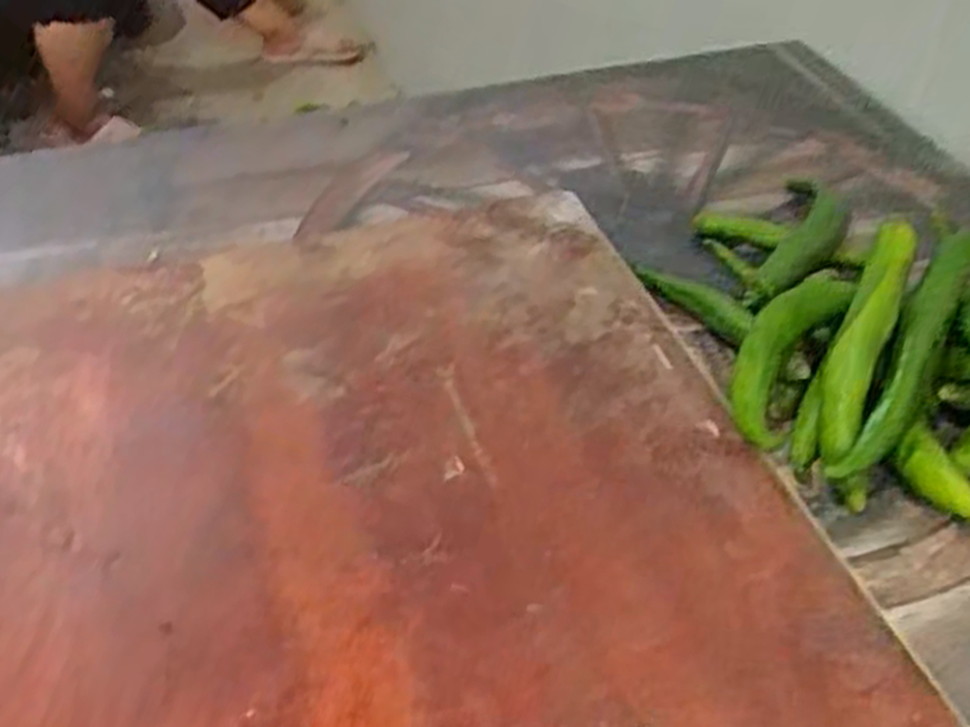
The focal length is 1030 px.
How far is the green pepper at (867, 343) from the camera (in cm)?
51.4
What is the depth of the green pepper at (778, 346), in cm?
53.4
